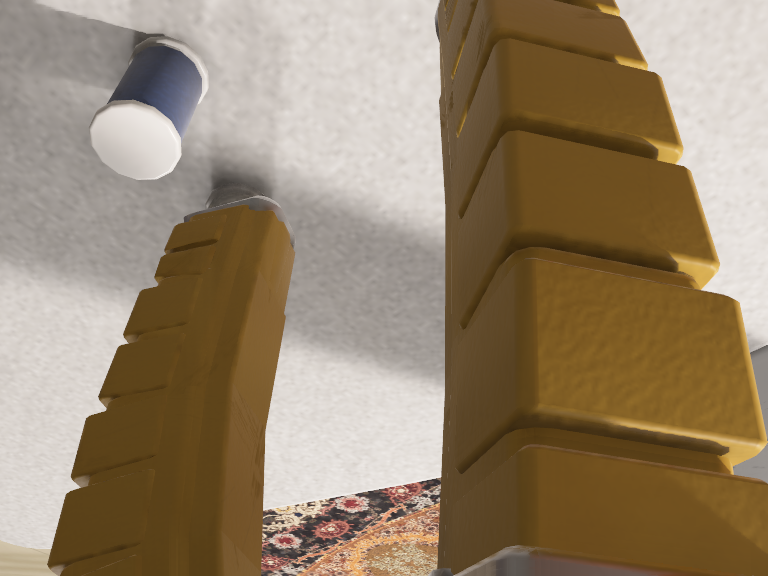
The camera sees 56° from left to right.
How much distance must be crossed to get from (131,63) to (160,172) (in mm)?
45

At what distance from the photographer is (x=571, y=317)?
0.048 meters

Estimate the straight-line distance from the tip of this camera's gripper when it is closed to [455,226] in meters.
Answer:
0.068

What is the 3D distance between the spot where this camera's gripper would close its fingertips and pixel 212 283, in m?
0.044

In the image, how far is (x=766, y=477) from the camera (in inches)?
21.88

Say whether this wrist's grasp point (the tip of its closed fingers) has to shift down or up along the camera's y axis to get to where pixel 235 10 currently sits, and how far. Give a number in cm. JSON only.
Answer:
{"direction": "up", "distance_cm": 8.1}

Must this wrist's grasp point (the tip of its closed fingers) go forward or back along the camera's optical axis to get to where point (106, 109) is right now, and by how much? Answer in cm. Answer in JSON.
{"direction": "forward", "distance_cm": 8.9}

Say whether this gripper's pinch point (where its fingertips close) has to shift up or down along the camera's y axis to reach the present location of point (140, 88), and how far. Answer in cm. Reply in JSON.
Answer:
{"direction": "up", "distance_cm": 4.8}

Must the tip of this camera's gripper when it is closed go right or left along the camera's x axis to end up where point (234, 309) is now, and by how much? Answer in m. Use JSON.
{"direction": "left", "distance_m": 0.034}

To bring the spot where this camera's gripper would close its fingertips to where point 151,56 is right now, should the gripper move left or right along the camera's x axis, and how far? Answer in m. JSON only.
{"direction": "left", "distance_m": 0.091}

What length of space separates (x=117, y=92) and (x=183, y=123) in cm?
2.3

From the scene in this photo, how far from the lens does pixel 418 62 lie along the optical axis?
26.8 centimetres

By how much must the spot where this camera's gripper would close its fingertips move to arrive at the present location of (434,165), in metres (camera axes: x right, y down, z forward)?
(0.013, -0.033, 0.160)

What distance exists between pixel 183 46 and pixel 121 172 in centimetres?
5.4

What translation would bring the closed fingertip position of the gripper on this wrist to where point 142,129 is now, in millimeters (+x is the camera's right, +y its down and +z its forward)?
(-87, -34, 93)

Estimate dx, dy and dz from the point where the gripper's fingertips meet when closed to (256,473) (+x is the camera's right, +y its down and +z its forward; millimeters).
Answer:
(-28, 46, -31)

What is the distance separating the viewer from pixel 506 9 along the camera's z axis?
74 millimetres

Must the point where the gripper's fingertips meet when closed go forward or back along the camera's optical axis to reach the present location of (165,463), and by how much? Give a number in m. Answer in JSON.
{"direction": "back", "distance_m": 0.039}

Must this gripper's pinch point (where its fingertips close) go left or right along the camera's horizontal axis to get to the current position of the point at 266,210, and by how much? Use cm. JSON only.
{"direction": "left", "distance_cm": 3.2}

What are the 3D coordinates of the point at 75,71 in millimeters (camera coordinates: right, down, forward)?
(-118, -83, 274)
